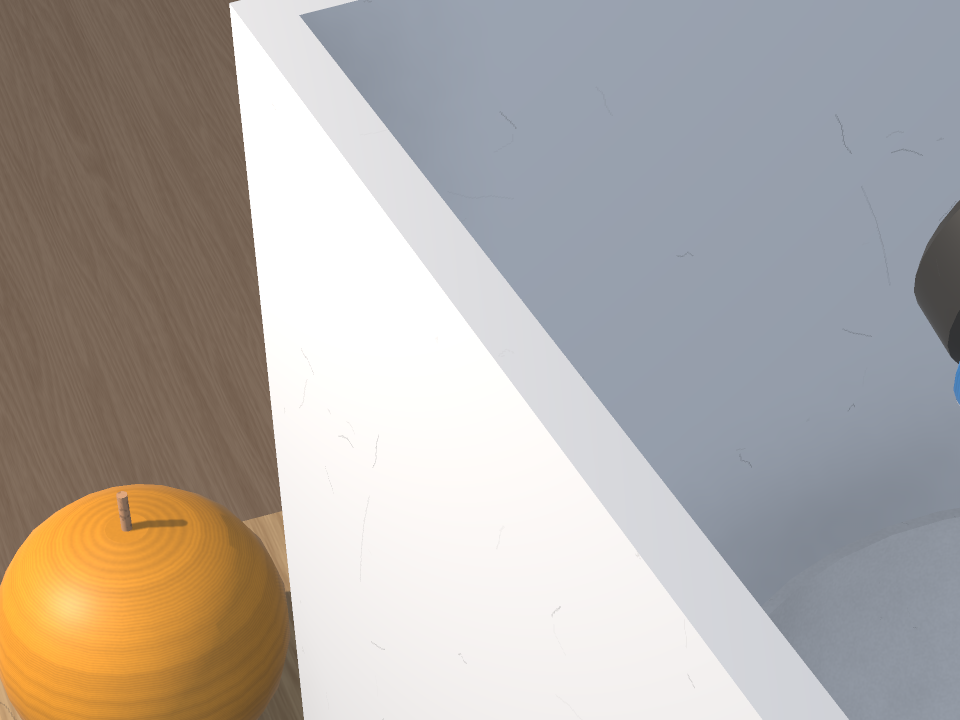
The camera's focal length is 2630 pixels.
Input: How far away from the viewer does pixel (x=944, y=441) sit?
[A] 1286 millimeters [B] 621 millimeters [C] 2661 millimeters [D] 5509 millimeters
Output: [B] 621 millimeters
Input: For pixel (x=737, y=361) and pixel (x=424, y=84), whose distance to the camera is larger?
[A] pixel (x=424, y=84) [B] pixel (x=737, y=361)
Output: [B] pixel (x=737, y=361)
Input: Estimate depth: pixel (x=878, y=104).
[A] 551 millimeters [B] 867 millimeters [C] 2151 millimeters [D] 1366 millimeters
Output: [A] 551 millimeters
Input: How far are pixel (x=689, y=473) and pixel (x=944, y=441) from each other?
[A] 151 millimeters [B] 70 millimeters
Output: [B] 70 millimeters
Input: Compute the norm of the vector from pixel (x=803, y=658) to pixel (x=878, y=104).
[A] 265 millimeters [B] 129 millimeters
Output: [B] 129 millimeters
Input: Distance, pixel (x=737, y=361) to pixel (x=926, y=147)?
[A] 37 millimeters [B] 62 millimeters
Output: [B] 62 millimeters
